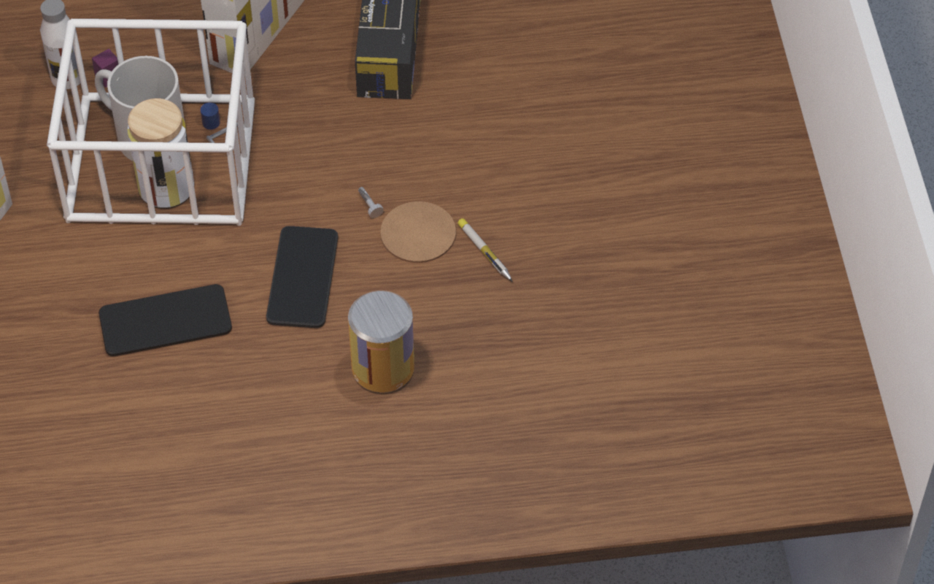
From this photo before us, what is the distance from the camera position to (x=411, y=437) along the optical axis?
266.9 centimetres

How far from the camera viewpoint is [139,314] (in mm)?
2764

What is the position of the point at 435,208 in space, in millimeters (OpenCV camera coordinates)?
(-40, -104, 2864)

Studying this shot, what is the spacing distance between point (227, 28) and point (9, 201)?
347 mm

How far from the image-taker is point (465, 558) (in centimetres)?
257.4

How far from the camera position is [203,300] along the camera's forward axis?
2776mm

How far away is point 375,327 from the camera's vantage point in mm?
2627

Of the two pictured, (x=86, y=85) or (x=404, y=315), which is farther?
(x=86, y=85)

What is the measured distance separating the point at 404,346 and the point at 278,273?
23.6cm

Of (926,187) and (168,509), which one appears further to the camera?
(926,187)

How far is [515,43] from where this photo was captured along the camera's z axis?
3.033 m

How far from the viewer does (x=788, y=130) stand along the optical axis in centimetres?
294.4

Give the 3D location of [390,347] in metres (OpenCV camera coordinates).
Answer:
(-0.088, 0.063, 2.629)

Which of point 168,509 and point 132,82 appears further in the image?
point 132,82

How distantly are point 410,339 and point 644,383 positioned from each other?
0.939ft

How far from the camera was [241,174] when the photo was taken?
2852mm

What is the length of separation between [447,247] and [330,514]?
1.311 feet
